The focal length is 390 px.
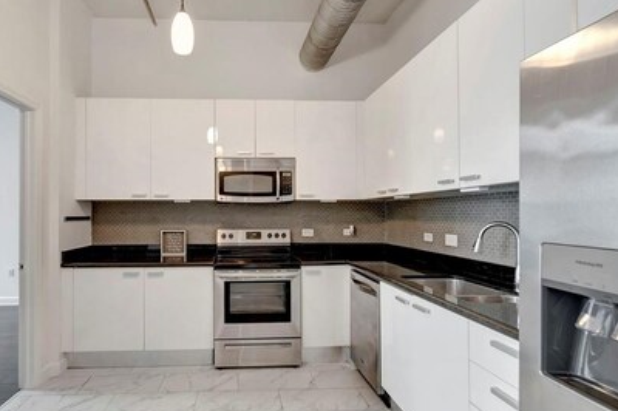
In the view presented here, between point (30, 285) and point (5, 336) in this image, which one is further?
point (5, 336)

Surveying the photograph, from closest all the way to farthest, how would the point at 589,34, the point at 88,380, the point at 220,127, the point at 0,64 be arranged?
the point at 589,34
the point at 0,64
the point at 88,380
the point at 220,127

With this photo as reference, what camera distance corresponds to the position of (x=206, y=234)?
3.76 m

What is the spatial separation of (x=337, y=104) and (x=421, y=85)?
1242mm

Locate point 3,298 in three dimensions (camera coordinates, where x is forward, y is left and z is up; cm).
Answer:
(486, 431, -132)

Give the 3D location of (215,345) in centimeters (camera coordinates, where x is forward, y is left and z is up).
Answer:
(314, 81, -118)

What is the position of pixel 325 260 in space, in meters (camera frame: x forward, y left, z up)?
(3.55, -0.12, -0.50)

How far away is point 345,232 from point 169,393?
220 centimetres

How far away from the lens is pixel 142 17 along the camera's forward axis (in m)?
3.67

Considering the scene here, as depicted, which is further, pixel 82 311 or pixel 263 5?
pixel 263 5

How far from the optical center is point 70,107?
3156 millimetres

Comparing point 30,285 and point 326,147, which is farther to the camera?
point 326,147

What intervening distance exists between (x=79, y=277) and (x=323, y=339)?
7.02ft

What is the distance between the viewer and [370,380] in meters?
2.84

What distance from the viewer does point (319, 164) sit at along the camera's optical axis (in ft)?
12.0

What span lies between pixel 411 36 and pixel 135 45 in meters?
2.60

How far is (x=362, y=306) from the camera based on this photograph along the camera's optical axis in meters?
3.05

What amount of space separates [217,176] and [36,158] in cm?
145

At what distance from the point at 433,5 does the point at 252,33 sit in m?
1.68

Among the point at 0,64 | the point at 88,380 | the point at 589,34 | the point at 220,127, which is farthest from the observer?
the point at 220,127

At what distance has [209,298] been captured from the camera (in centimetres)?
319

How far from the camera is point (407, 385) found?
2262 millimetres

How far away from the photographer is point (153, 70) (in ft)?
12.2
